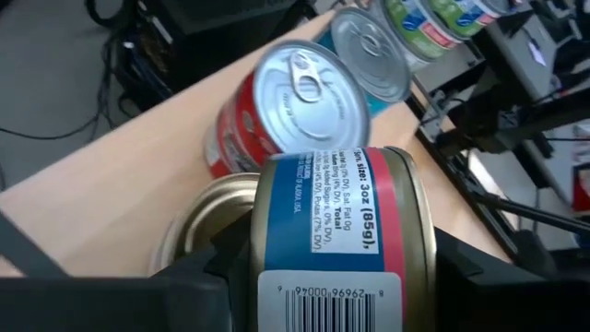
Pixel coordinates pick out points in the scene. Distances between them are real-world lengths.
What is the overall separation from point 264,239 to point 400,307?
35 mm

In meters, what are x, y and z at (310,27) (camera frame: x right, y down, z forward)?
(0.015, -0.171, 0.360)

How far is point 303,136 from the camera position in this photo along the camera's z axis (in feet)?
0.586

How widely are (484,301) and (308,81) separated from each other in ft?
0.529

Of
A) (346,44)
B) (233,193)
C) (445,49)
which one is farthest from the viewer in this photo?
(445,49)

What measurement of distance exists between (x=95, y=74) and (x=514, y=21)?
136.5cm

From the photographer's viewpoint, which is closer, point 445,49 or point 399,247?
point 399,247

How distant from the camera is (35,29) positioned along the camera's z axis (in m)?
1.001

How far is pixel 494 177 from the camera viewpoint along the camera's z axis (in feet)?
2.873

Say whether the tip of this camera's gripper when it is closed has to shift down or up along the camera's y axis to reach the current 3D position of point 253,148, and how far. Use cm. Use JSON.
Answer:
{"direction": "up", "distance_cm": 3.1}

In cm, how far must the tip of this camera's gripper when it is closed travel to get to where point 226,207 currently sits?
6.3

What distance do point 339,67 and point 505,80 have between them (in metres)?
0.865

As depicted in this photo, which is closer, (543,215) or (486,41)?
(543,215)

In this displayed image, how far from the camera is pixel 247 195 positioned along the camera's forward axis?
0.510 feet

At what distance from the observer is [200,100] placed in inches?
9.71

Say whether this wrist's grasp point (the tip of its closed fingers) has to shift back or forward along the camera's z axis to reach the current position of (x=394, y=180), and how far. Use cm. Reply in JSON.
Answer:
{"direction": "back", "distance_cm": 2.7}

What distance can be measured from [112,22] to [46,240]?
1262 millimetres

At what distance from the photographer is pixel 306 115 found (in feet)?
0.602

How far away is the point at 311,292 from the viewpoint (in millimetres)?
70

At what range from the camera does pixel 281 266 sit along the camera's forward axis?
0.072m

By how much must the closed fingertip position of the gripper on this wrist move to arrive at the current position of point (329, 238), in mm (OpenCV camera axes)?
(-2, -2, -36)

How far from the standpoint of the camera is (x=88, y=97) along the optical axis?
3.356ft

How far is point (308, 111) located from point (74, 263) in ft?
0.519

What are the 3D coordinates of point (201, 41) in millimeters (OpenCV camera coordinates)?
(-260, -345, 805)

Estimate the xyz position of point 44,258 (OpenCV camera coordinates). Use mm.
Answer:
(-120, 43, 140)

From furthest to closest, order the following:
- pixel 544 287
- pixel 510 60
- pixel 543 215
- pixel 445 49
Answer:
pixel 510 60 → pixel 543 215 → pixel 445 49 → pixel 544 287

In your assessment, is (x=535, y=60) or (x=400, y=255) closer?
(x=400, y=255)
